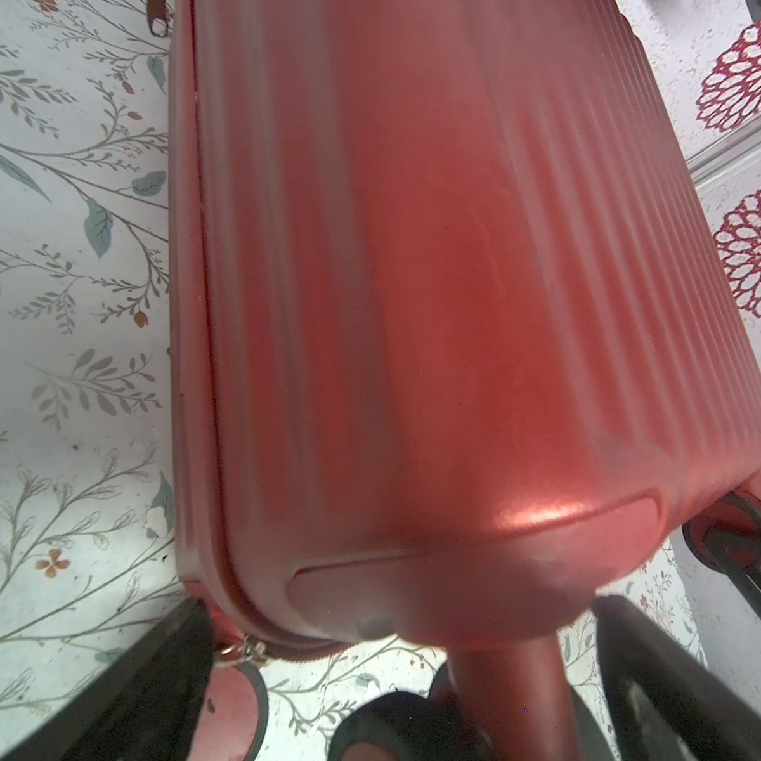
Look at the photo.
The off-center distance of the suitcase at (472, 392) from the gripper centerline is one centimetre to the right.
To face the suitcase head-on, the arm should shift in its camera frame up.
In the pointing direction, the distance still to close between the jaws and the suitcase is one centimetre.
